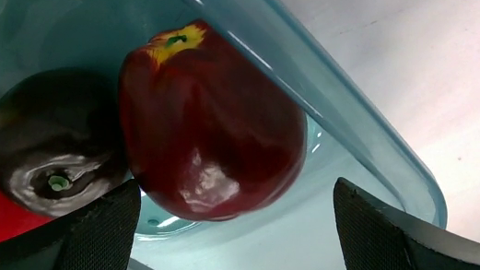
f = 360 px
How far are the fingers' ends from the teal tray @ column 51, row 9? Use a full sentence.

The teal tray is located 0.108 m from the end effector's fingertips.

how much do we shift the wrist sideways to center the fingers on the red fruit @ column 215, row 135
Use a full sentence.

The arm's lateral step to align the jaws with the red fruit @ column 215, row 135 is 0.006 m left.

